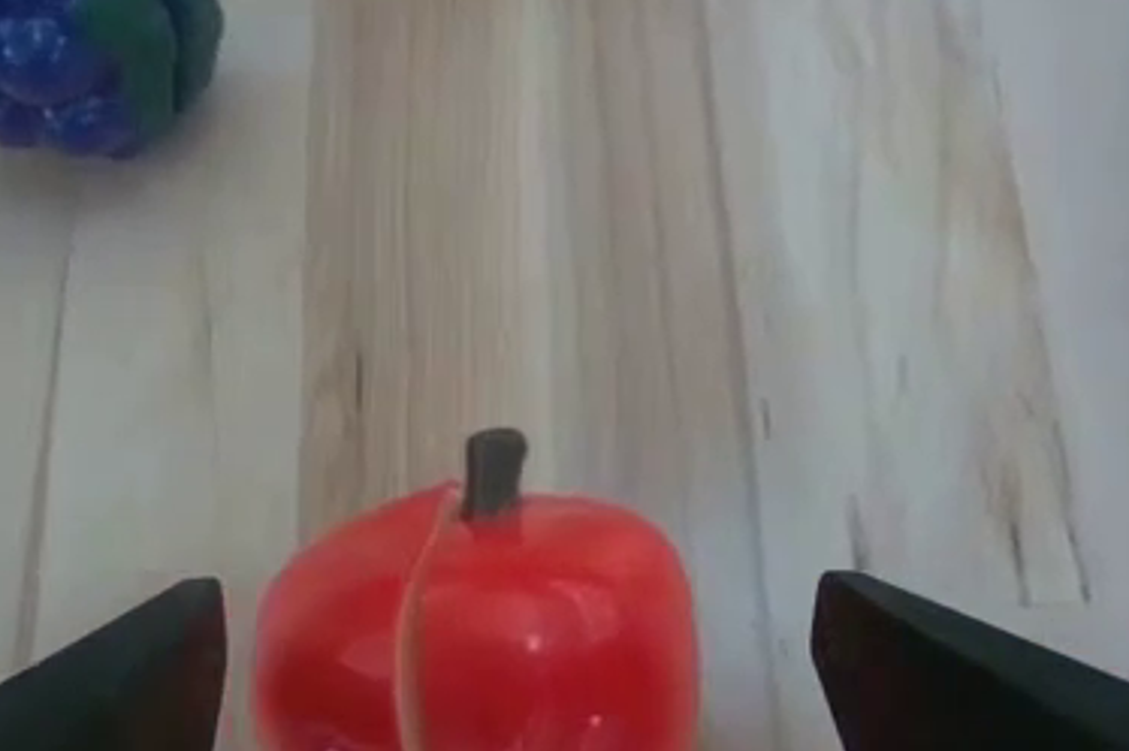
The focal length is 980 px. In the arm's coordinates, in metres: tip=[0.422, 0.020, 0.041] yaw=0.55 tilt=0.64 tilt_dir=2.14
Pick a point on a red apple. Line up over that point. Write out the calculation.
Red apple: at (478, 668)
Going straight down, the gripper lands at: (522, 611)
Offset right in the picture ≈ -0.005 m
Offset up in the picture ≈ -0.006 m
Picture right, in the arm's axes = (cos(yaw), sin(yaw)) = (cos(0.55), sin(0.55)) = (0.853, 0.523)
Picture up, in the arm's axes = (-sin(yaw), cos(yaw)) = (-0.523, 0.853)
Move = offset right * picture right + offset up * picture up = -0.005 * (0.853, 0.523) + (-0.006) * (-0.523, 0.853) = (-0.001, -0.008) m
New position = tip + move = (0.422, 0.020) + (-0.001, -0.008) = (0.421, 0.012) m
Length of the move = sqrt((-0.001)^2 + (-0.008)^2) = 0.008 m
Already lined up (within 0.02 m)? 0.008 < 0.02, so yes
